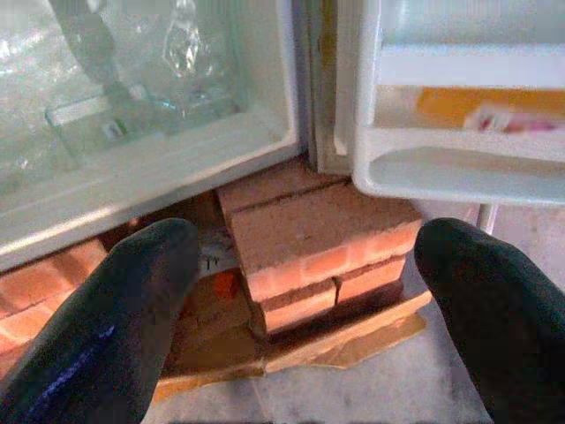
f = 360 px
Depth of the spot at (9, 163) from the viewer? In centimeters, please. Depth: 39 cm.
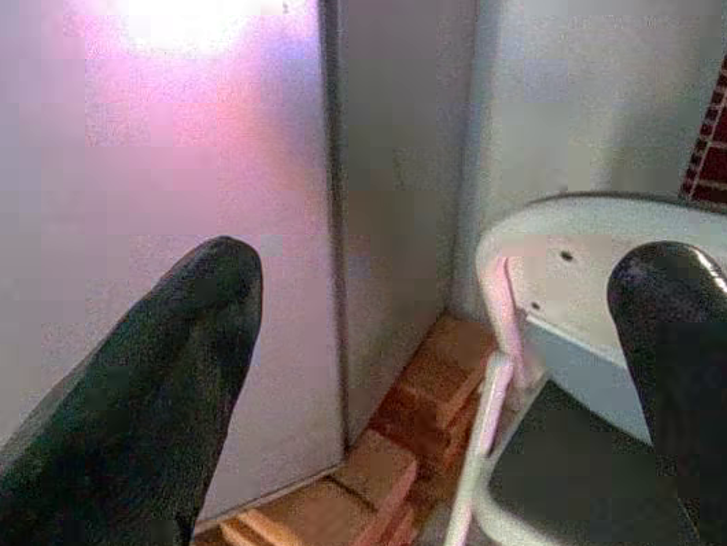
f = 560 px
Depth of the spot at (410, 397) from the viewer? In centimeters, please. Depth: 87 cm.
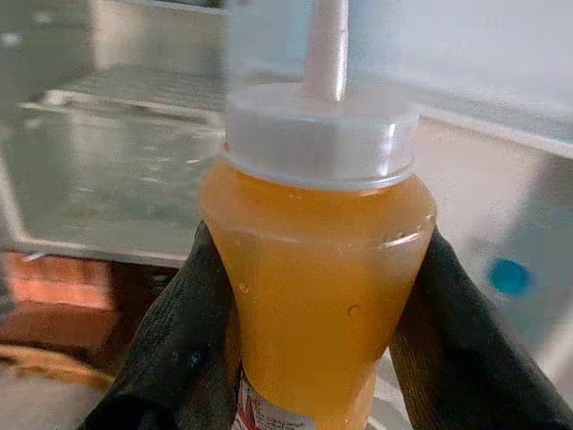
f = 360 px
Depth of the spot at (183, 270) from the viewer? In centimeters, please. Depth: 7 cm.
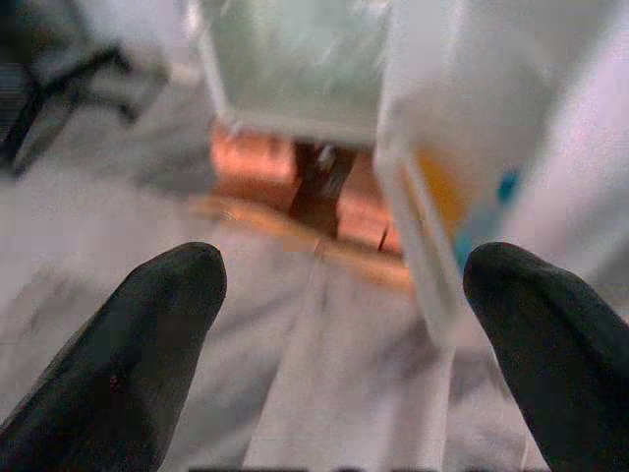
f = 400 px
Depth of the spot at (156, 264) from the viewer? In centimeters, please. Depth: 8 cm.
